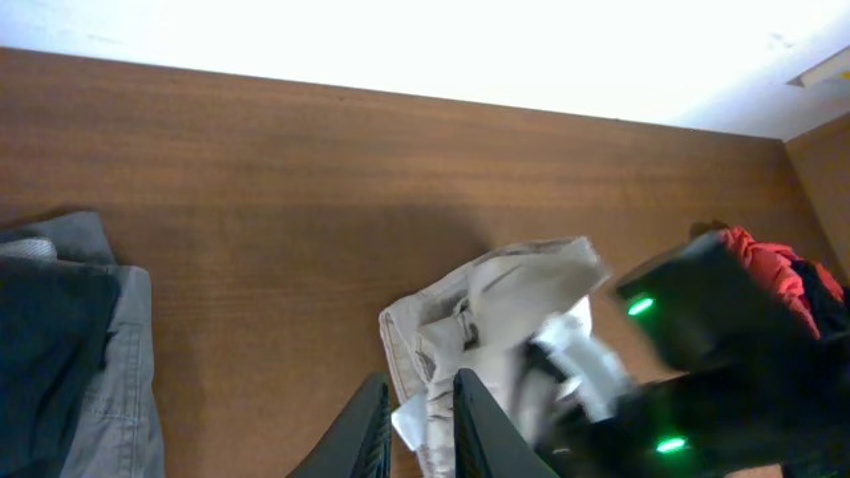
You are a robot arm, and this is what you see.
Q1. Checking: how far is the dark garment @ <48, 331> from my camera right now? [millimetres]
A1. about 255 millimeters

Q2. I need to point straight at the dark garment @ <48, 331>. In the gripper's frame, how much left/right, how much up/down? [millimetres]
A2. left 225 millimeters, down 89 millimeters

